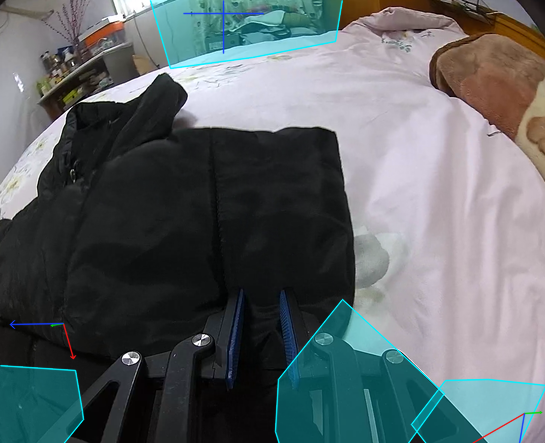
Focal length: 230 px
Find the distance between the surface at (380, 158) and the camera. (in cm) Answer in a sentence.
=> The distance between the camera and the surface at (380, 158) comes out to 20 cm.
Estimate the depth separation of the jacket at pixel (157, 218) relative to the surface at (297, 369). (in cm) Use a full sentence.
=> Seen from the camera, the jacket at pixel (157, 218) lies further off than the surface at (297, 369) by about 7 cm.
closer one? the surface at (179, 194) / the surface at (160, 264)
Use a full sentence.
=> Of the surface at (179, 194) and the surface at (160, 264), nearest the camera position is the surface at (160, 264).
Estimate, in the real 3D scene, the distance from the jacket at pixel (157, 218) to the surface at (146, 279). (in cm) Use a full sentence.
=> The segment joining the jacket at pixel (157, 218) and the surface at (146, 279) has a length of 4 cm.
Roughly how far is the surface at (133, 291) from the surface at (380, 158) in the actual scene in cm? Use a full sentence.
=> The surface at (133, 291) and the surface at (380, 158) are 23 cm apart.
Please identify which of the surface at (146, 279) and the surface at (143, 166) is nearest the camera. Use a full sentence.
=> Looking at the surface at (146, 279) and the surface at (143, 166), what sits nearer the lens is the surface at (146, 279).
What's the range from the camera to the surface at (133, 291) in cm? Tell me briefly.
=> The depth of the surface at (133, 291) is 11 cm.
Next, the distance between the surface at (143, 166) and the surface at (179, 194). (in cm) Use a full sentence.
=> A string stretched from the surface at (143, 166) to the surface at (179, 194) would measure 4 cm.
